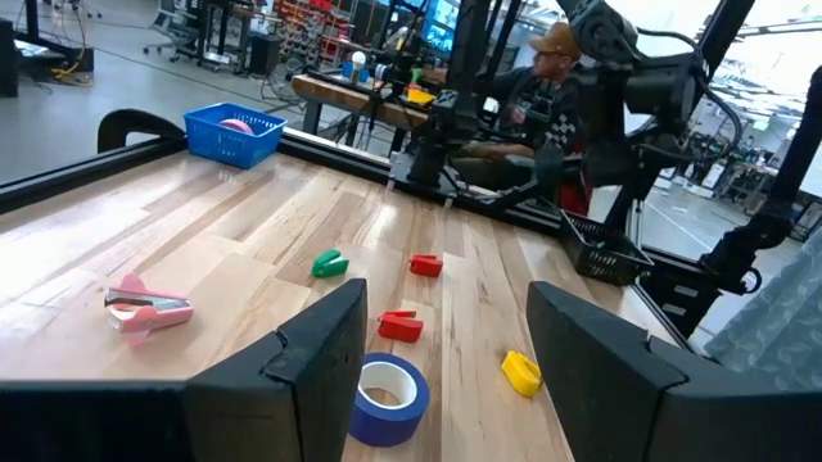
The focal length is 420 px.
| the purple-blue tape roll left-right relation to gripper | left |
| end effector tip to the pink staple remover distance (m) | 0.286 |
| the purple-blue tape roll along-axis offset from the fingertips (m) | 0.118 |
